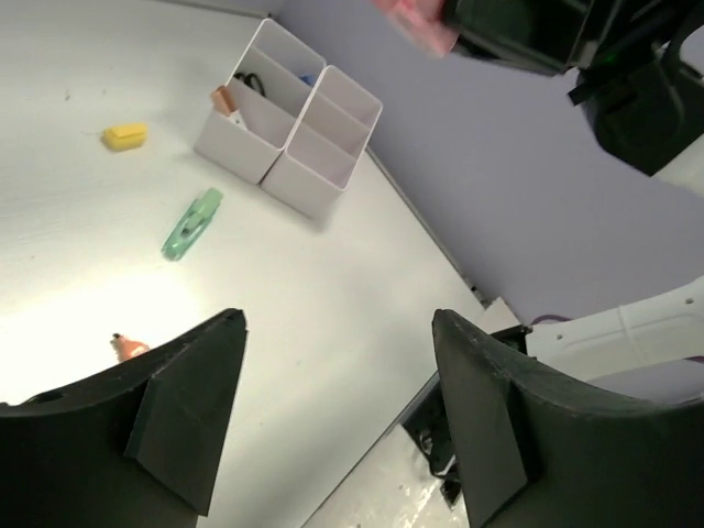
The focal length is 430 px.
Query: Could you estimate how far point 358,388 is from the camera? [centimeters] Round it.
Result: Around 50 centimeters.
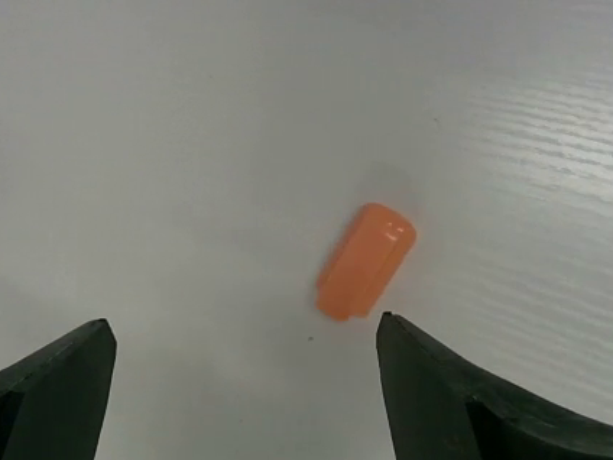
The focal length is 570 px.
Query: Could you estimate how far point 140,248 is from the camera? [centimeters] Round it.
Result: Around 25 centimeters.
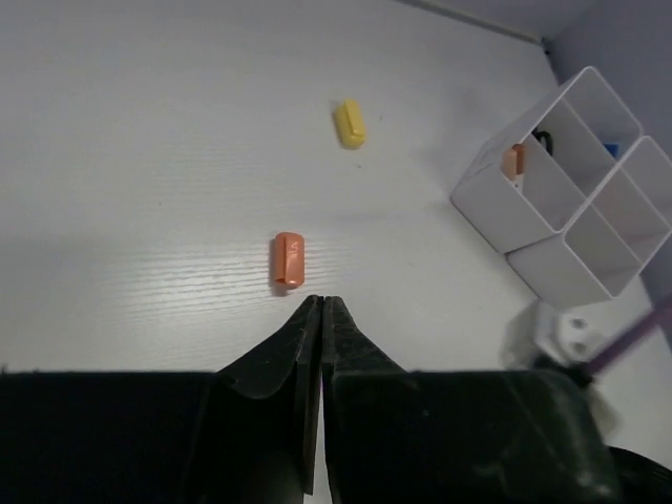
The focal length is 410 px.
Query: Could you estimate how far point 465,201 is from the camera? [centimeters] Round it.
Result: Around 43 centimeters.
